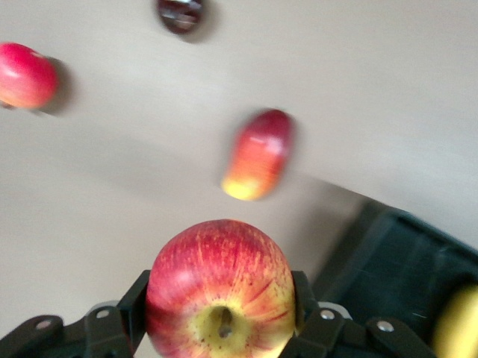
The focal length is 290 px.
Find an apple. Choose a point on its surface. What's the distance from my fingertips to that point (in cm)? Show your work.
Where the fingertips would meet: at (223, 291), depth ≈ 16.4 cm
Apple: at (221, 298), depth ≈ 12.2 cm
Ahead = object depth - fingertip depth = 12.2 - 16.4 = -4.2 cm
Right of the fingertips ≈ 0.2 cm
Down from the fingertips ≈ -1.3 cm
Straight-line distance = sqrt(ahead^2 + right^2 + down^2) = sqrt((-4.2)^2 + 0.2^2 + (-1.3)^2) = 4.4 cm
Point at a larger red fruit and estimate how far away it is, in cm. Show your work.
Pixel: (28, 82)
Edges: (28, 48), (28, 107)
Apparent size = 107 - 48 = 59 px
Real size ≈ 7.4 cm
Depth = focal length * real size / apparent size = 290 * 7.4 / 59 = 36.4 cm
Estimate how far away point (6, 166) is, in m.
0.45
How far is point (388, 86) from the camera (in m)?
0.35
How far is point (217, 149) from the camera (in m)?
0.40
